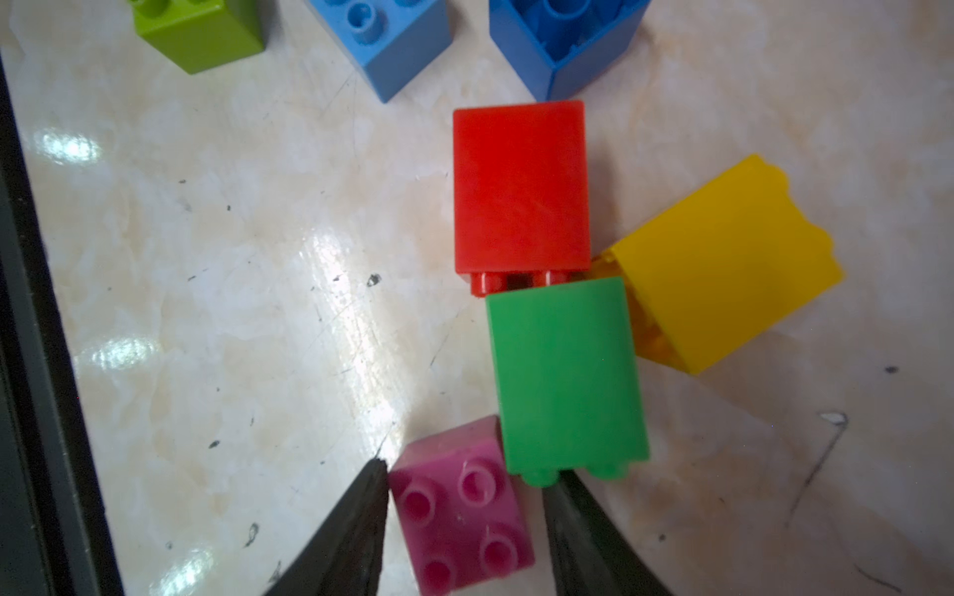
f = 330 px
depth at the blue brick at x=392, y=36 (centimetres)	9.9
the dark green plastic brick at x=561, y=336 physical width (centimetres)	3.1
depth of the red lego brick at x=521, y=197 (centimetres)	7.9
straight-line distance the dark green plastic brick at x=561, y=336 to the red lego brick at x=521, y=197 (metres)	0.032
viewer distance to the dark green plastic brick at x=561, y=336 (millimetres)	76
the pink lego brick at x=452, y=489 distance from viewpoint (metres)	0.089
